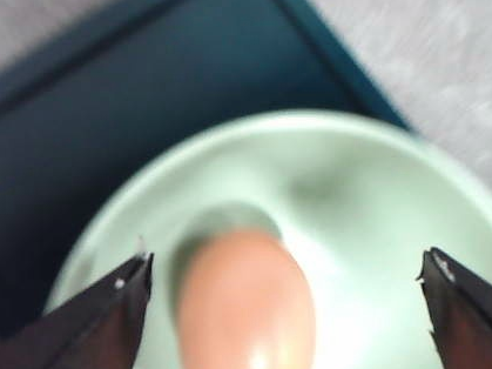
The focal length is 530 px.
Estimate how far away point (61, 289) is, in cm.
13.9
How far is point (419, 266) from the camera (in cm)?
18.8
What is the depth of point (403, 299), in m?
0.193
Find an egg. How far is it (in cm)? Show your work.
Location: (246, 312)
Edges: (177, 324), (314, 324)
Apparent span = 314 - 177 = 137 px
Physical span ≈ 4.4 cm
Distance from the camera = focal length × physical span / apparent span = 530 × 4.4 / 137 = 17.0 cm
